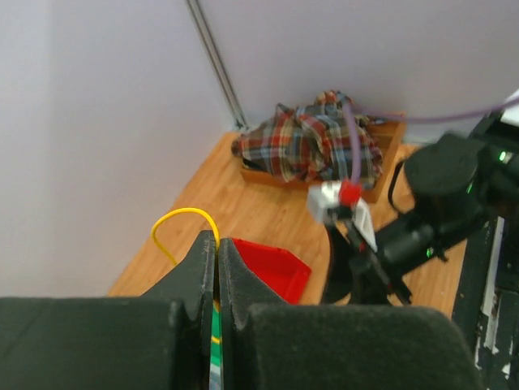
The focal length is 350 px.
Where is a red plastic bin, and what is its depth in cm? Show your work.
Location: (273, 263)
Edges: (246, 240), (304, 289)
Apparent size = √((304 - 246)² + (289 - 240)²) = 76 px
Physical size ≈ 14.9 cm
Depth = focal length × physical size / apparent size = 350 × 14.9 / 76 = 68.6 cm
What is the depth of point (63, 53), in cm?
70.3
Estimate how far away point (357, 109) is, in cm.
85.8
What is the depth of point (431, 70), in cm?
76.9
